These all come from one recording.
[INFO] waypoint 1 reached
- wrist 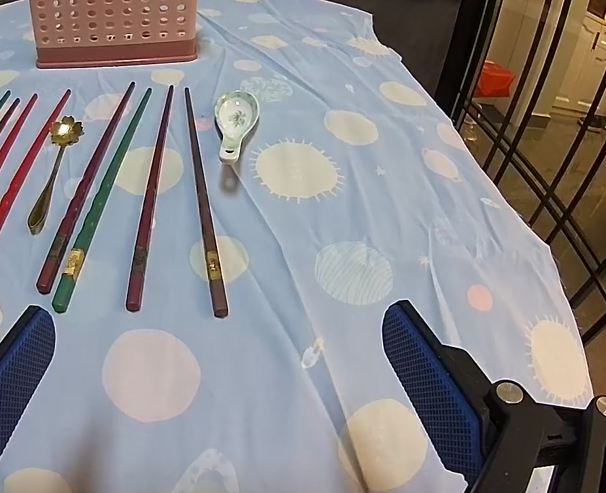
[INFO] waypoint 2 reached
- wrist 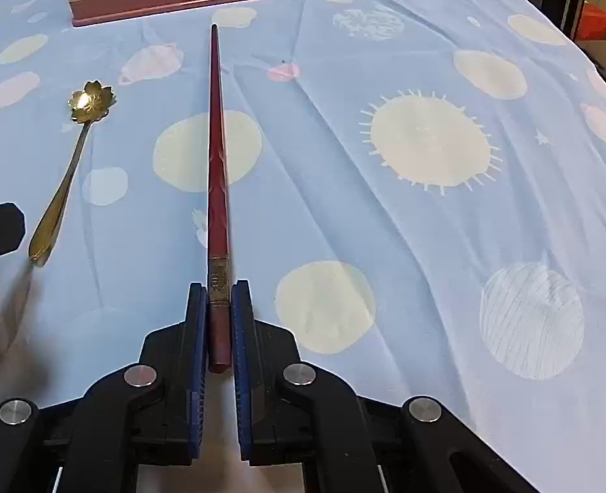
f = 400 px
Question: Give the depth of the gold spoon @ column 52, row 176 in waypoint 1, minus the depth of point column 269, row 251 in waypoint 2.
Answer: 9.4 centimeters

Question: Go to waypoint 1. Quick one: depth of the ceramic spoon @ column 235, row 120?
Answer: around 32.1 centimeters

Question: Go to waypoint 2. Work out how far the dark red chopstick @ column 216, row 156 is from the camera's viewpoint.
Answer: around 16.7 centimeters

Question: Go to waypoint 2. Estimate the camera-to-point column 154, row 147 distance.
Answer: around 18.2 centimeters

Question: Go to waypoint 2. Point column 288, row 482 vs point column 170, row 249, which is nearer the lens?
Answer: point column 288, row 482

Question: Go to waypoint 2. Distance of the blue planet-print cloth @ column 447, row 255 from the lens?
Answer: around 14.9 centimeters

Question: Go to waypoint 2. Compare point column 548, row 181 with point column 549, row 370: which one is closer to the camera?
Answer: point column 549, row 370

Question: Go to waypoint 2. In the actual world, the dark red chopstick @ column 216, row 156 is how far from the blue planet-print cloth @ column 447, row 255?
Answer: around 10.3 centimeters

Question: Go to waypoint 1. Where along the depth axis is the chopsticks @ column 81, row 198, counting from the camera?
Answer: around 23.4 centimeters

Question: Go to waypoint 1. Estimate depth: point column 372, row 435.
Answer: around 17.8 centimeters

